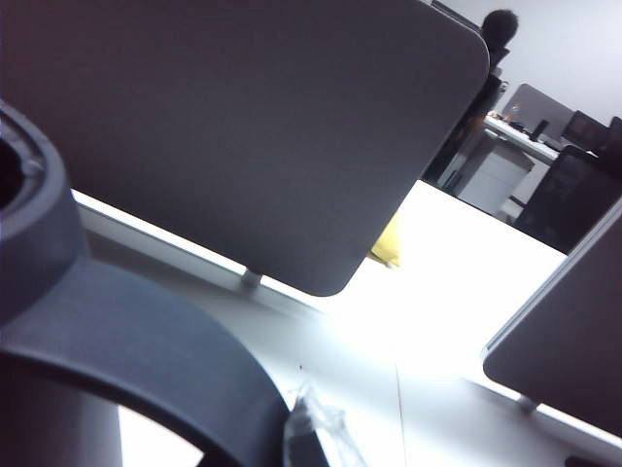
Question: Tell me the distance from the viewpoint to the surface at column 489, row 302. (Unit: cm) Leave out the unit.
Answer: 80.4

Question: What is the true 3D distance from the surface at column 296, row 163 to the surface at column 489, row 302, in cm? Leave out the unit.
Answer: 52.5

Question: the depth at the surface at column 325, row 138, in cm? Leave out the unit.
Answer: 43.4

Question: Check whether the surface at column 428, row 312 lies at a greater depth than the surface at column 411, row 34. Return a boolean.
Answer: True

